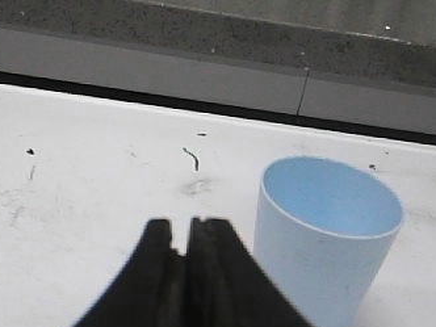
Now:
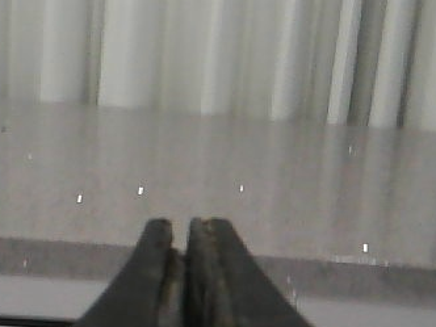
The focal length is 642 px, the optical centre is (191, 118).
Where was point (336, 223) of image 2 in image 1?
[357, 7]
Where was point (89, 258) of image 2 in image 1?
[92, 12]
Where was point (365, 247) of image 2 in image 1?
[388, 27]
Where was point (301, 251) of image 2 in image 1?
[319, 24]
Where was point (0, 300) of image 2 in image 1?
out of view
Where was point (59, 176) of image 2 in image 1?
out of view
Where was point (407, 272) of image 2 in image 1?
[428, 54]
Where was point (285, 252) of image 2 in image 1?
[302, 24]
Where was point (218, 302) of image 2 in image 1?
on the gripper
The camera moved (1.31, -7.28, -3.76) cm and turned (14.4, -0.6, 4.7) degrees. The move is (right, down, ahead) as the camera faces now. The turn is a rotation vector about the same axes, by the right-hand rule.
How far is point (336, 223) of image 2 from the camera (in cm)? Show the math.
Same point in image 1: (357, 7)
Lens distortion: small
With the camera's turn undone = (357, 7) rotated by (-14.4, 0.6, -4.7) degrees = (359, 156)
Parallax in y = 156 - 223 = -67 px
Pixels from centre = 156 - 118 = 38 px
Depth = (focal length * move down - pixels from centre * move ahead) / parallax = (642 * (-7.28) - 38 * (-3.76)) / (-67) = (-4673.76 - (-142.88)) / (-67) = -4530.88 / (-67) = 67.6 cm
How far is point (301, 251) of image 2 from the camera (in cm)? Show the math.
Same point in image 1: (319, 24)
Lens distortion: small
With the camera's turn undone = (319, 24) rotated by (-14.4, 0.6, -4.7) degrees = (324, 176)
Parallax in y = 176 - 251 = -75 px
Pixels from centre = 176 - 118 = 58 px
Depth = (focal length * move down - pixels from centre * move ahead) / parallax = (642 * (-7.28) - 58 * (-3.76)) / (-75) = (-4673.76 - (-218.08)) / (-75) = -4455.68 / (-75) = 59.4 cm
